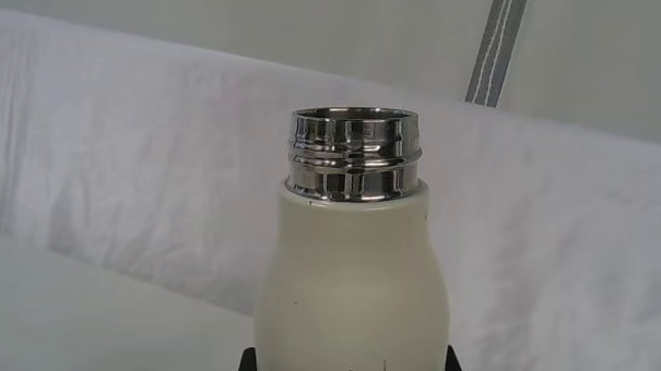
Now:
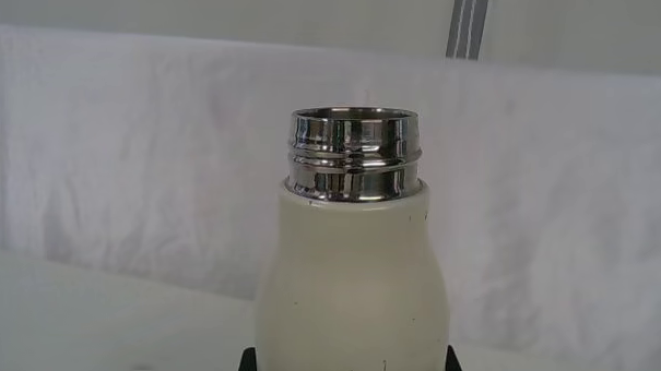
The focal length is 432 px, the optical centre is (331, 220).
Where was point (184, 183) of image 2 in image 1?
[199, 192]
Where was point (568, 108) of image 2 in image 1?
[585, 164]
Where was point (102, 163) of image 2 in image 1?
[119, 162]
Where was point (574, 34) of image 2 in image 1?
[590, 94]
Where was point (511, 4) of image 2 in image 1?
[534, 59]
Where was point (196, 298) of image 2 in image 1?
[198, 308]
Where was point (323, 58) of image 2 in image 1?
[353, 88]
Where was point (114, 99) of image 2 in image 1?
[141, 102]
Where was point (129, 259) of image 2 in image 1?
[132, 260]
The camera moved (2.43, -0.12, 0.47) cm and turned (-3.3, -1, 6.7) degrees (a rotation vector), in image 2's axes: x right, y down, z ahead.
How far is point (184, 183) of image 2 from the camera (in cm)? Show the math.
In image 1: (199, 192)
Lens distortion: small
Corrected for the turn = (199, 192) rotated by (3.3, 1, -6.7) degrees = (203, 182)
Shift in x = 203 - 184 = 19 px
Pixels from centre = 203 - 331 = -128 px
Depth = (focal length × move right - pixels from centre × move ahead) / shift = (432 × 2.43 - (-128) × 0.47) / 19 = (1049.76 - (-60.16)) / 19 = 1109.92 / 19 = 58.4 cm
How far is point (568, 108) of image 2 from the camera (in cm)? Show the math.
In image 1: (585, 164)
Lens distortion: small
Corrected for the turn = (585, 164) rotated by (3.3, 1, -6.7) degrees = (588, 107)
Shift in x = 588 - 568 = 20 px
Pixels from centre = 588 - 331 = 257 px
Depth = (focal length × move right - pixels from centre × move ahead) / shift = (432 × 2.43 - 257 × 0.47) / 20 = (1049.76 - 120.79) / 20 = 928.97 / 20 = 46.4 cm
